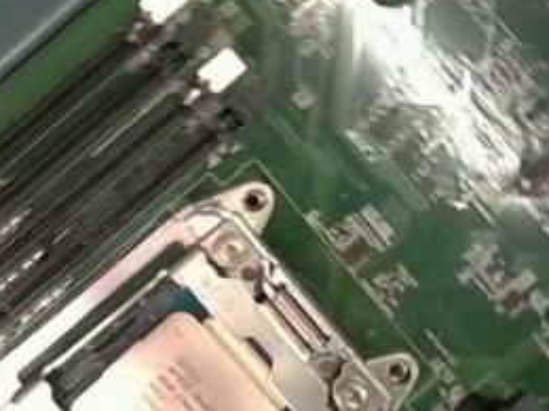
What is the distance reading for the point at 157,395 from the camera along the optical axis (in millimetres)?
201

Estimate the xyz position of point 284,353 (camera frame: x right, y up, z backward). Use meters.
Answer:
(0.002, -0.036, -0.207)

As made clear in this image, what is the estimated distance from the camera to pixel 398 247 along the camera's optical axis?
21.8cm

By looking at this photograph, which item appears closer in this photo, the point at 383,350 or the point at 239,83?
the point at 239,83

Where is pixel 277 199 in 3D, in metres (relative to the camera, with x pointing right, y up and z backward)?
(0.000, 0.002, -0.213)

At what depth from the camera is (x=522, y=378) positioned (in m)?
0.224

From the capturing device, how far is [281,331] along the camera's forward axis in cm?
20.8

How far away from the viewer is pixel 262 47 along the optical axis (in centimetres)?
21.2

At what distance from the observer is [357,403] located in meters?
0.211

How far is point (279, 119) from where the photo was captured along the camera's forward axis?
213 millimetres

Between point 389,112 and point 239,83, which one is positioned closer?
point 239,83

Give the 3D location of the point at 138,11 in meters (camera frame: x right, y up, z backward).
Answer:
(-0.032, 0.045, -0.193)

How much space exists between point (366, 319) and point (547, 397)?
0.050m

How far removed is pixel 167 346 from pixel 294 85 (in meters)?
0.072

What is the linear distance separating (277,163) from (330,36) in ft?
0.112

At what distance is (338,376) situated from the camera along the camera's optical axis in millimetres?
211

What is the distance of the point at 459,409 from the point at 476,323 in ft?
0.072

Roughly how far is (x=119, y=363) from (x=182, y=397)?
17 mm

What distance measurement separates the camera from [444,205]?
22.0 cm

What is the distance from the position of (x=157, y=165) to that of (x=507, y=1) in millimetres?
96
